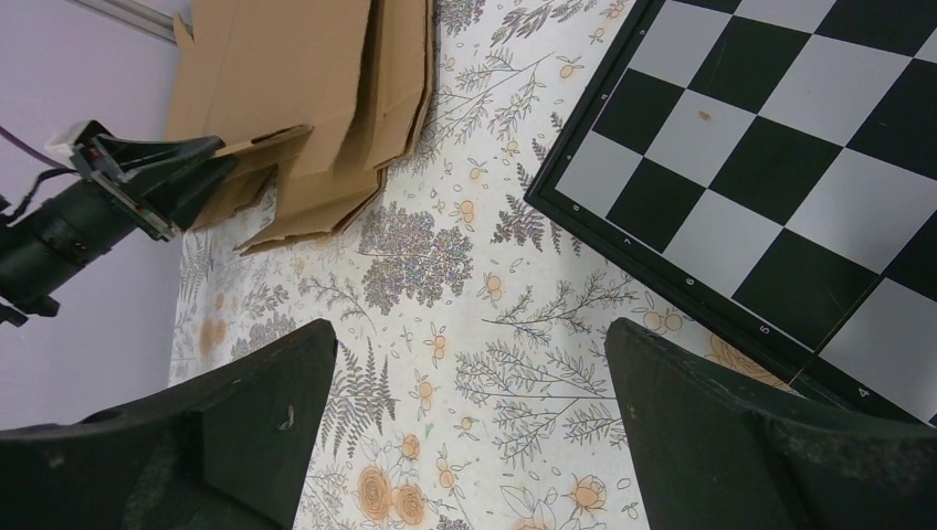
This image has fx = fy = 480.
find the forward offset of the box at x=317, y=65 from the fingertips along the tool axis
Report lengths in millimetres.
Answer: 352 millimetres
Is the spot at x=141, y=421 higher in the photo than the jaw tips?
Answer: no
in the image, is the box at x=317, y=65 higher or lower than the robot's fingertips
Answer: higher
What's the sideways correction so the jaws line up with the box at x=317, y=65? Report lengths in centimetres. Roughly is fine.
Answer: left 15 centimetres
